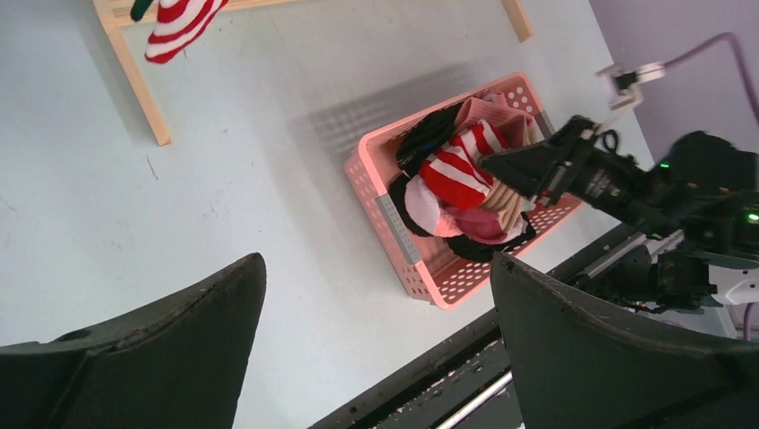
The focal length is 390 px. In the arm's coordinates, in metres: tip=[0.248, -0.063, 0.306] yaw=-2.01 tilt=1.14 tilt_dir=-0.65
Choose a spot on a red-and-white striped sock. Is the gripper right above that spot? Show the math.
Red-and-white striped sock: pixel (456, 180)
Going straight down, the gripper lands at: (267, 286)
Offset right in the image ≈ 0.196 m
Offset up in the image ≈ 0.120 m
Image right, in the arm's axes = (cos(yaw), sin(yaw)) = (cos(-2.01), sin(-2.01)) = (-0.425, -0.905)
Image up, in the arm's axes = (-sin(yaw), cos(yaw)) = (0.905, -0.425)
Move = offset right × image right + offset up × image up = 0.196 × (-0.425, -0.905) + 0.120 × (0.905, -0.425) = (0.025, -0.228) m
Goal = tip + move = (0.248, -0.063) + (0.025, -0.228) = (0.273, -0.291) m
Length of the move = √(0.025² + (-0.228)²) = 0.229 m
Lined up (within 0.02 m)? 0.229 ≥ 0.02, so no
